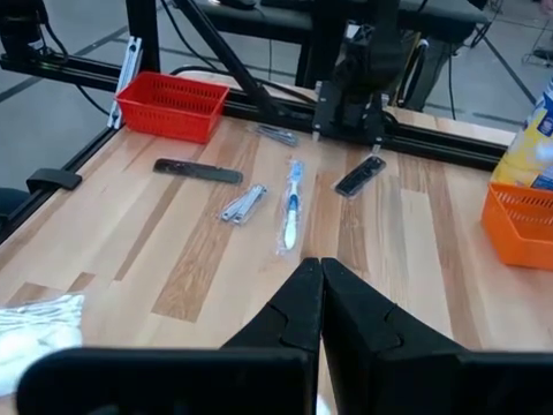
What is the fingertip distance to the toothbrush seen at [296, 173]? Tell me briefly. Around 450 mm to the toothbrush seen at [296, 173].
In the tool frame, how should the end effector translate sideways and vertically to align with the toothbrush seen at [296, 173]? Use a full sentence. Move the gripper 6 mm to the right and 90 mm down.
